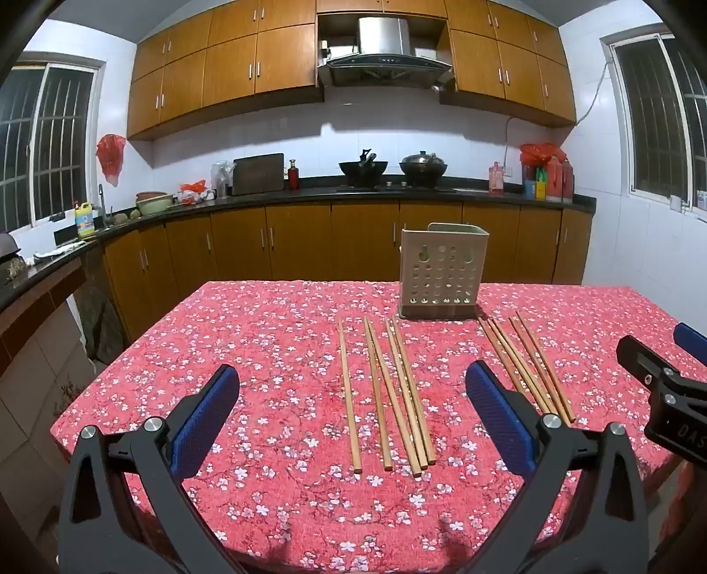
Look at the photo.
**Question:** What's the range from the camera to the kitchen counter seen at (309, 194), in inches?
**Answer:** Approx. 59.7 in

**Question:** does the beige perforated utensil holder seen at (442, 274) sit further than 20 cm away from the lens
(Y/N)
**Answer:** Y

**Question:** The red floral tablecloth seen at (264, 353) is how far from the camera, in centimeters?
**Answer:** Approx. 35.3 cm

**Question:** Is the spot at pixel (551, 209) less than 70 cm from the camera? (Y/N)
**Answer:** N

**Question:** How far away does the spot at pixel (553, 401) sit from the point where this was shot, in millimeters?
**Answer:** Approx. 233 mm

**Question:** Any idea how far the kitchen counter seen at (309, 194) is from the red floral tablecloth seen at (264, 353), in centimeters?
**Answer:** Approx. 132.9 cm

